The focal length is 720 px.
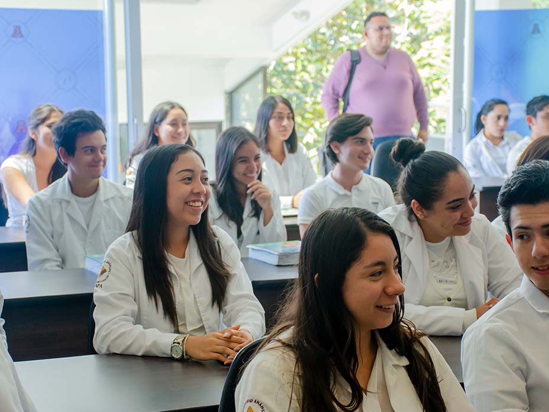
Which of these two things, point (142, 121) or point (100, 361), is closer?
point (100, 361)

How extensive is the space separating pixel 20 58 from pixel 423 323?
13.5 ft

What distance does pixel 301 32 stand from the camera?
10553 mm

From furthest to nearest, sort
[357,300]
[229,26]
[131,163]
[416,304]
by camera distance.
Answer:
[229,26]
[131,163]
[416,304]
[357,300]

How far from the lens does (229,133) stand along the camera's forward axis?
3.89 m

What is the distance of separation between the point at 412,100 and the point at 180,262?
3996 mm

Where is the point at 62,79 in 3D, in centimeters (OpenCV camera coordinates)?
(-159, -95, 542)

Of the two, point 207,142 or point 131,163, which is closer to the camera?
point 131,163

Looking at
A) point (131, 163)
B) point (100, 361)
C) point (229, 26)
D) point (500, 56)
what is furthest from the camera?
point (229, 26)

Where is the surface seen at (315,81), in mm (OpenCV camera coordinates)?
(673, -2032, 11767)

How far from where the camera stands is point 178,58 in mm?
12710

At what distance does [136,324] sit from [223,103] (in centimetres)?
1212

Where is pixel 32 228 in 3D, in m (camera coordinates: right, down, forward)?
(-1.14, 0.10, 3.41)

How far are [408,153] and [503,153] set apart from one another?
3.66 metres

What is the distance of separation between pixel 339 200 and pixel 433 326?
1776mm

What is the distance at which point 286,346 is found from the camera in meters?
1.41

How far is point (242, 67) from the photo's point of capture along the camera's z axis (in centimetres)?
1308

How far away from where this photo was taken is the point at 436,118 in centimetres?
1121

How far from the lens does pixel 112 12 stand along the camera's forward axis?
17.9ft

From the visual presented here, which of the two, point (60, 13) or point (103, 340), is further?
point (60, 13)

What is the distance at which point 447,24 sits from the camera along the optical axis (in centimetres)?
1077

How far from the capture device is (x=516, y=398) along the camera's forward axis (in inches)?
62.0

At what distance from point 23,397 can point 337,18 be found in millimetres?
10584
